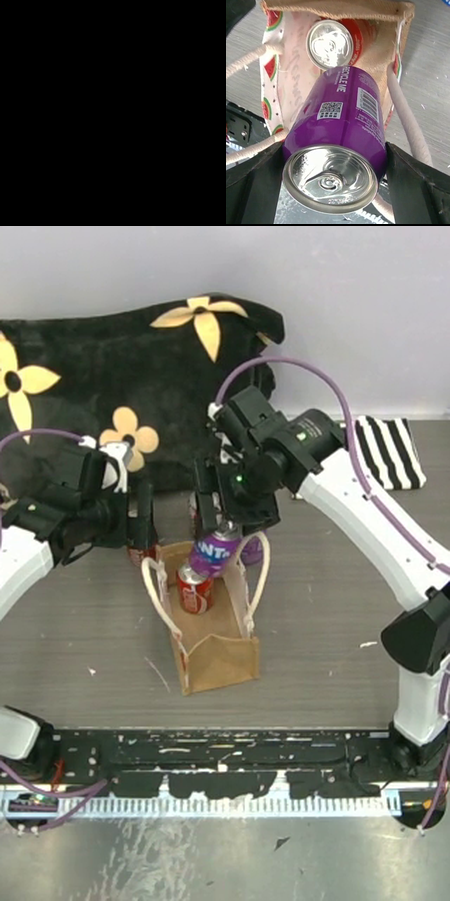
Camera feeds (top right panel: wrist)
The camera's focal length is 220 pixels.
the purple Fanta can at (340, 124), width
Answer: 5.7 cm.
